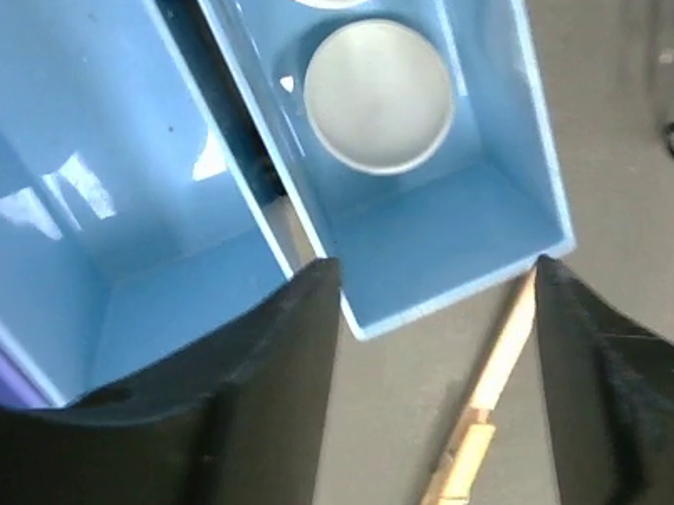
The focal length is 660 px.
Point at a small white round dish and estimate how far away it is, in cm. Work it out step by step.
Position in the image: (379, 104)
Opposite edges: (378, 20), (378, 173)
Size in pixels = 173 - 20 = 153 px
Real size ~ 5.2 cm
Depth = focal length * real size / size in pixels = 660 * 5.2 / 153 = 22.4 cm
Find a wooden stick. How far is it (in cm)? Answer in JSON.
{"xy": [446, 495], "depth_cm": 33.2}
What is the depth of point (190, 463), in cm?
6.1
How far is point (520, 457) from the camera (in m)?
0.361
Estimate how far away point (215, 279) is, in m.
0.226
